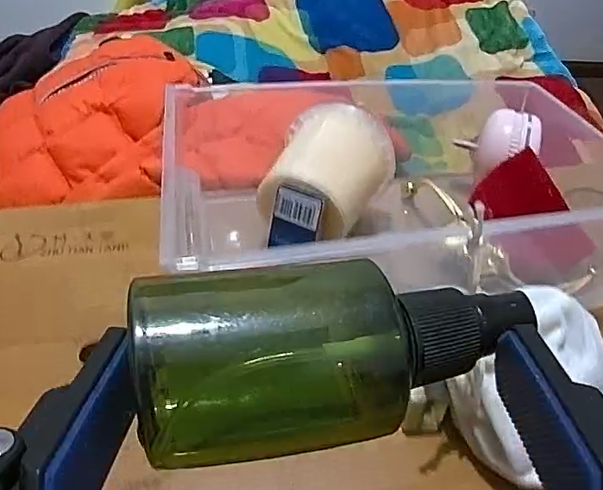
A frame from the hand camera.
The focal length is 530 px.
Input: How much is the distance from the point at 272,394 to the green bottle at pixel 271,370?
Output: 0.5 cm.
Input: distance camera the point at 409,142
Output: 34.7 cm.
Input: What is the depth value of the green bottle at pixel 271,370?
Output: 9.8 cm.
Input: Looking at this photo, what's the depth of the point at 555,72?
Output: 73.7 cm.
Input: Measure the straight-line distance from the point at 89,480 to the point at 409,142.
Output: 30.9 cm.
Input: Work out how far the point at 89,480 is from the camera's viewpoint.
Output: 8.1 cm.
